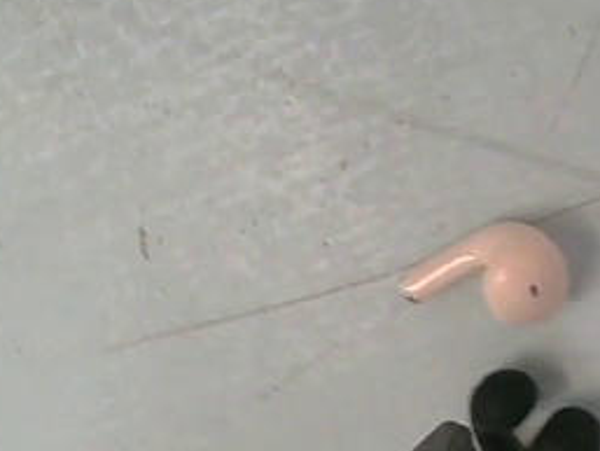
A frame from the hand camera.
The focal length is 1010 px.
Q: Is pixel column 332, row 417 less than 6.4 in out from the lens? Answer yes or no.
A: no
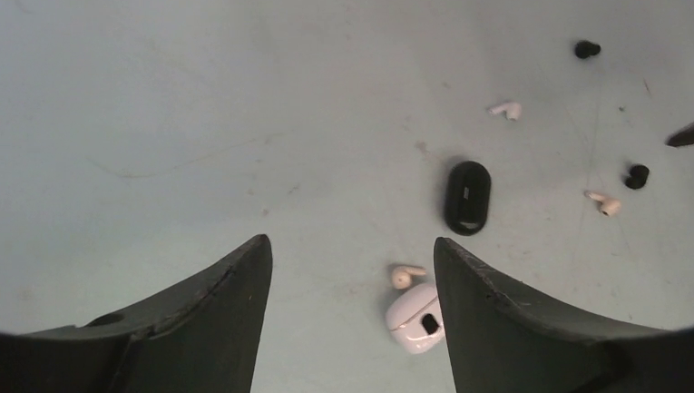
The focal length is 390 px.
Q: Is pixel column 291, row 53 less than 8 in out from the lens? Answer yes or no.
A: no
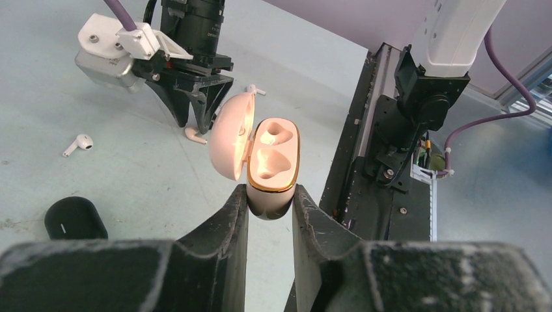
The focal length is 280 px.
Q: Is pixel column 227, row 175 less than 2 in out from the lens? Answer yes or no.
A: no
